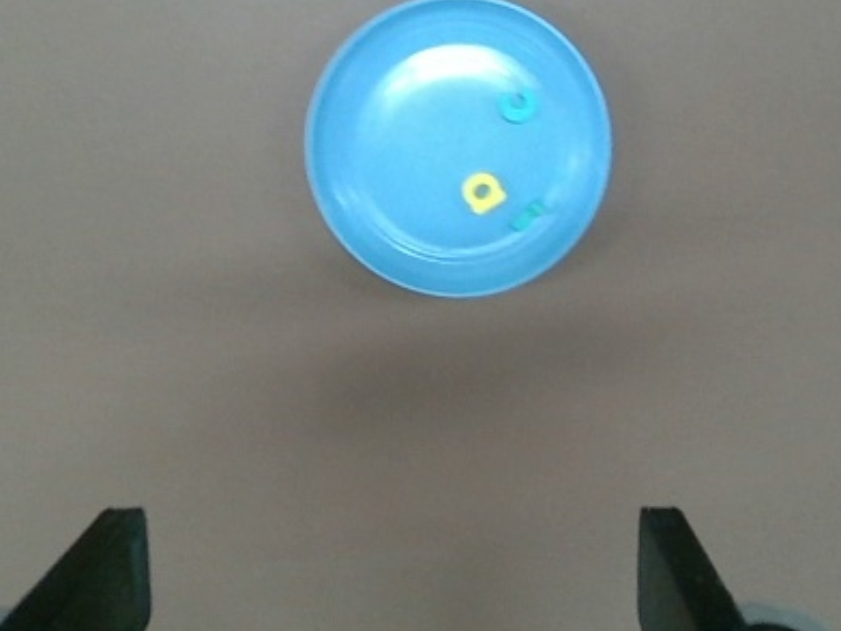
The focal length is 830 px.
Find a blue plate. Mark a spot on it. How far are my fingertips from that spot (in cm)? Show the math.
Where the fingertips would meet: pixel (396, 525), depth ≈ 16.4 cm
Blue plate: pixel (400, 149), depth ≈ 55.9 cm
Forward = object depth - fingertip depth = 55.9 - 16.4 = 39.5 cm
Right of the fingertips ≈ -2.2 cm
Down from the fingertips ≈ -10.4 cm
Straight-line distance = √(forward² + right² + down²) = √(39.5² + (-2.2)² + (-10.4)²) = 40.9 cm
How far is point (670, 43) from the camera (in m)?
0.556
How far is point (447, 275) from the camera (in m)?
0.566
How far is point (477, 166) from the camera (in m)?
0.562
